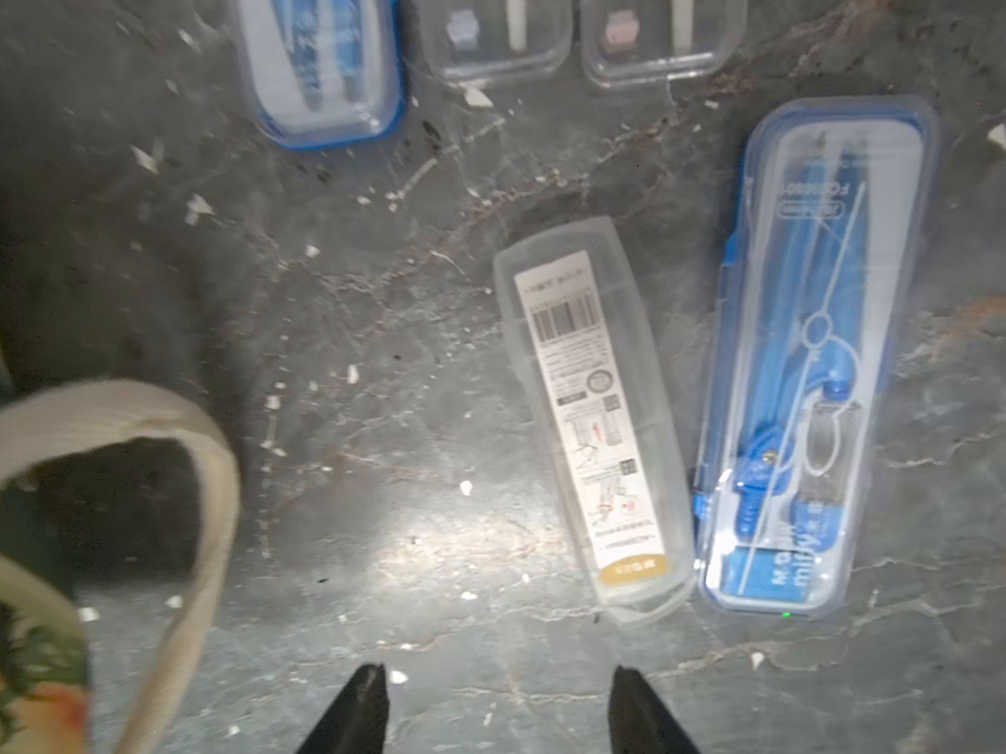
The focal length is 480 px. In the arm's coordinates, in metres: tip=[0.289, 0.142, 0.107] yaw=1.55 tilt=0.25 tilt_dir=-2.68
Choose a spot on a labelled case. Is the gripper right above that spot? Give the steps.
Labelled case: at (837, 157)
Where the gripper would land: (540, 487)
Gap right in the picture: about 0.087 m
Gap up in the picture: about 0.108 m
Picture right, in the arm's axes = (cos(yaw), sin(yaw)) = (cos(1.55), sin(1.55)) = (0.021, 1.000)
Picture up, in the arm's axes = (-sin(yaw), cos(yaw)) = (-1.000, 0.021)
Move = gap right * picture right + gap up * picture up = 0.087 * (0.021, 1.000) + 0.108 * (-1.000, 0.021) = (-0.106, 0.089) m
Goal = tip + move = (0.289, 0.142) + (-0.106, 0.089) = (0.183, 0.231) m
Distance to move = sqrt((-0.106)^2 + 0.089^2) = 0.138 m
Lined up (within 0.02 m)? 0.138 >= 0.02, so no
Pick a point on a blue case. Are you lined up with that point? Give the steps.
Blue case: at (317, 35)
Where the gripper would land: (540, 487)
Gap right in the picture: about -0.071 m
Gap up in the picture: about 0.142 m
Picture right, in the arm's axes = (cos(yaw), sin(yaw)) = (cos(1.55), sin(1.55)) = (0.021, 1.000)
Picture up, in the arm's axes = (-sin(yaw), cos(yaw)) = (-1.000, 0.021)
Move = gap right * picture right + gap up * picture up = -0.071 * (0.021, 1.000) + 0.142 * (-1.000, 0.021) = (-0.143, -0.068) m
Goal = tip + move = (0.289, 0.142) + (-0.143, -0.068) = (0.146, 0.074) m
Distance to move = sqrt((-0.143)^2 + (-0.068)^2) = 0.158 m
Lined up (within 0.02 m)? 0.158 >= 0.02, so no
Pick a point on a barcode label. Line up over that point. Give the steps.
Barcode label: at (574, 315)
Where the gripper would land: (540, 487)
Gap right in the picture: about 0.011 m
Gap up in the picture: about 0.063 m
Picture right, in the arm's axes = (cos(yaw), sin(yaw)) = (cos(1.55), sin(1.55)) = (0.021, 1.000)
Picture up, in the arm's axes = (-sin(yaw), cos(yaw)) = (-1.000, 0.021)
Move = gap right * picture right + gap up * picture up = 0.011 * (0.021, 1.000) + 0.063 * (-1.000, 0.021) = (-0.063, 0.012) m
Goal = tip + move = (0.289, 0.142) + (-0.063, 0.012) = (0.226, 0.154) m
Distance to move = sqrt((-0.063)^2 + 0.012^2) = 0.064 m
Lined up before the move (within 0.02 m)? 0.064 >= 0.02, so no
